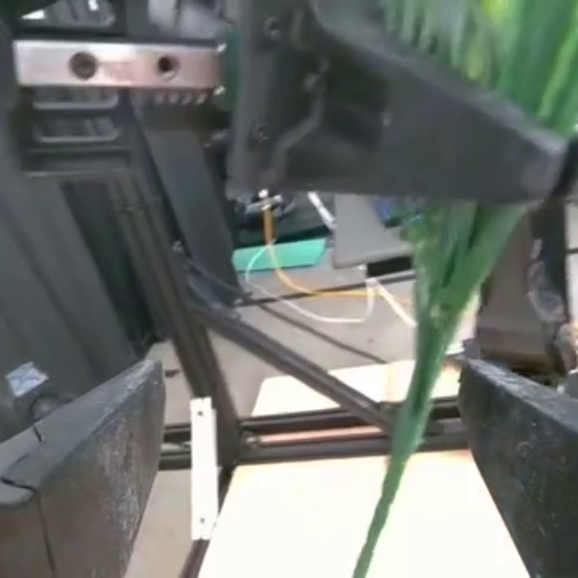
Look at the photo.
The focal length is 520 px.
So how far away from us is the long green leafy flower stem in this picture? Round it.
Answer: It's 9 centimeters away.
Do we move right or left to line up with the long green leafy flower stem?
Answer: Right, judging by the image.
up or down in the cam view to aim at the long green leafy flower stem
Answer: It's up.
